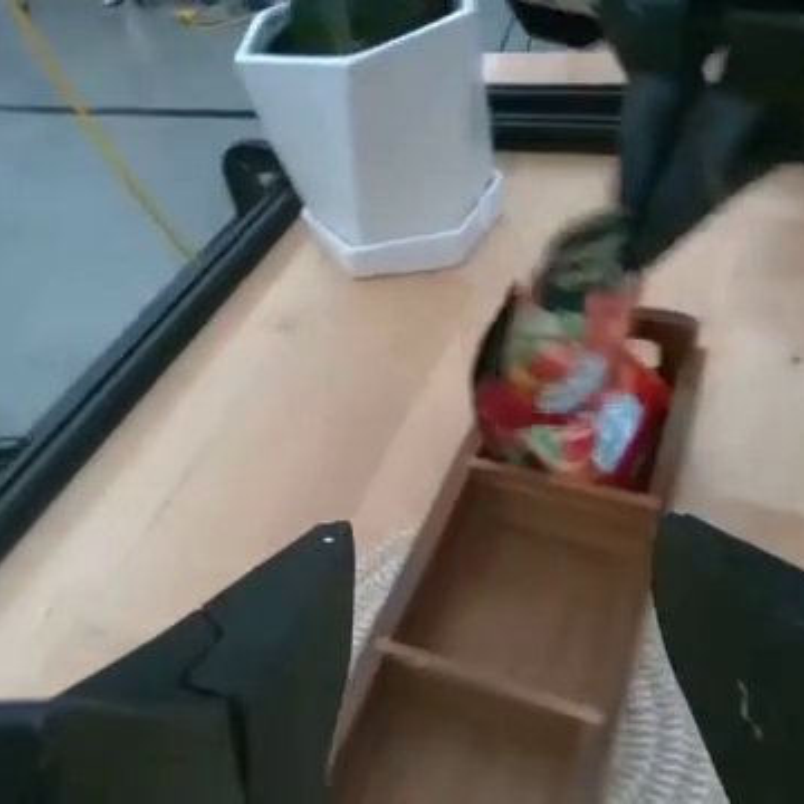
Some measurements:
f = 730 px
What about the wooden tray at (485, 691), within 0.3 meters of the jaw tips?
Yes.
